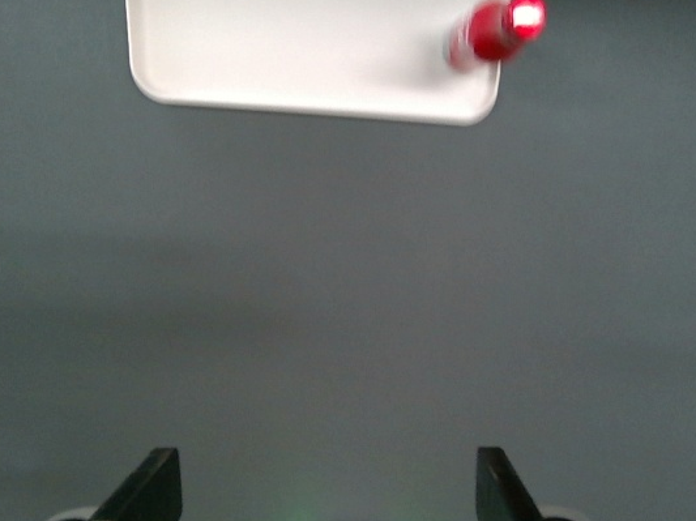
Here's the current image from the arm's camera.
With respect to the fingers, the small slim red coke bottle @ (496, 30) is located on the right.
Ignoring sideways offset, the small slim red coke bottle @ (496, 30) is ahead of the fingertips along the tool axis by 25.6 centimetres.
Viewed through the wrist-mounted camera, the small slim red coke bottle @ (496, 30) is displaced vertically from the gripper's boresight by 21.6 centimetres up.
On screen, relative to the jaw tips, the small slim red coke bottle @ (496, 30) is higher.
